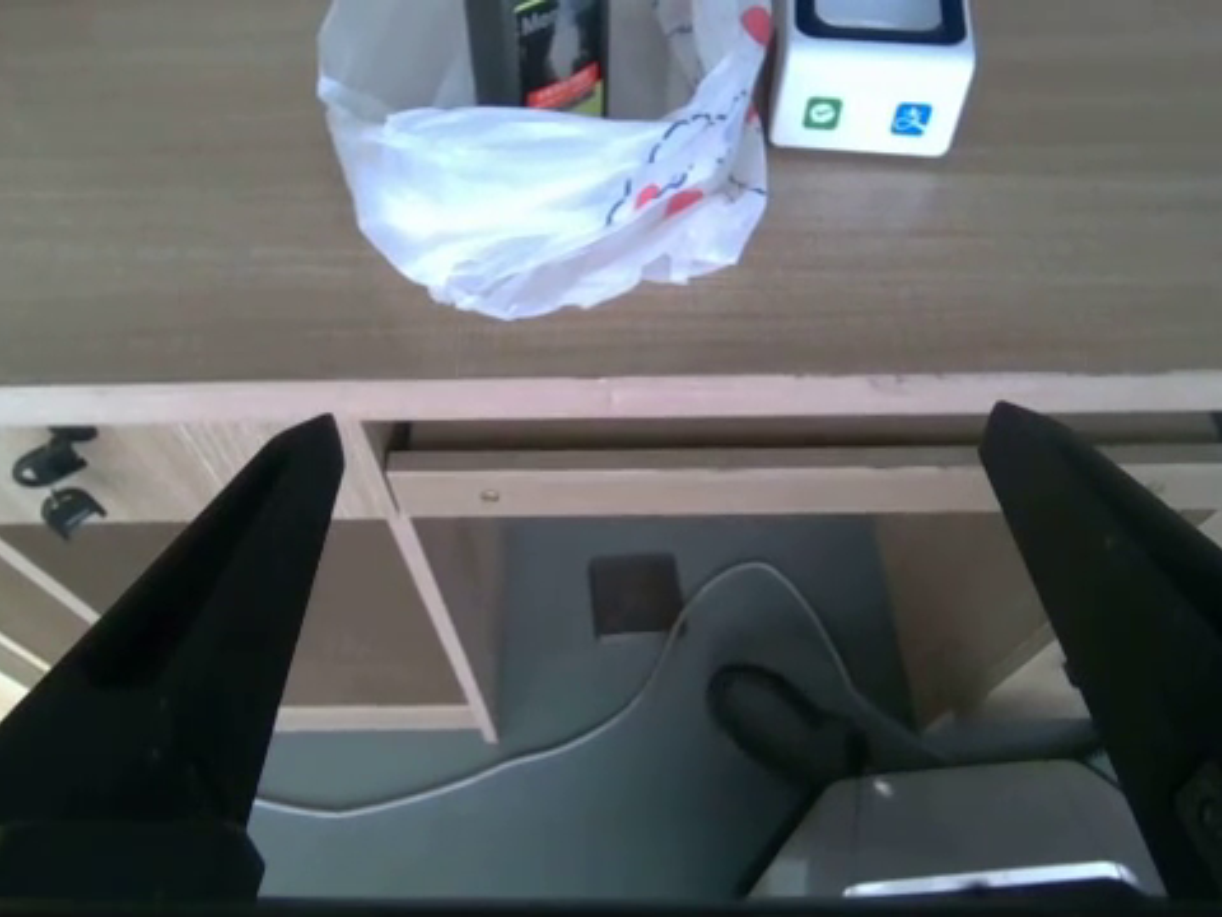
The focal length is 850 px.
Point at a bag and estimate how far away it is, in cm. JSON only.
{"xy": [533, 207], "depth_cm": 31.9}
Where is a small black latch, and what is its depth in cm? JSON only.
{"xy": [75, 508], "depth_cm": 40.5}
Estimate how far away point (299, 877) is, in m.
0.849
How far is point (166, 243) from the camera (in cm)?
39.0
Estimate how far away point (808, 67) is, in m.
0.387
